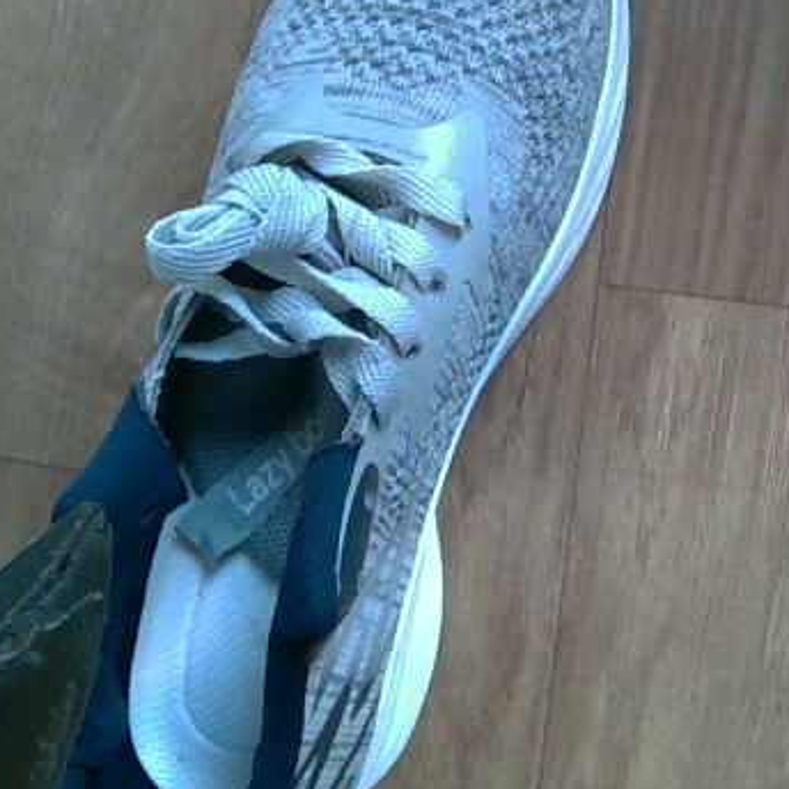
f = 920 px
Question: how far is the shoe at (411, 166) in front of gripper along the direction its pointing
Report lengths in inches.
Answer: 3.7 inches or so.

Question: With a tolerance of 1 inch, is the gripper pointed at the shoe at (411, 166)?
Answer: Yes

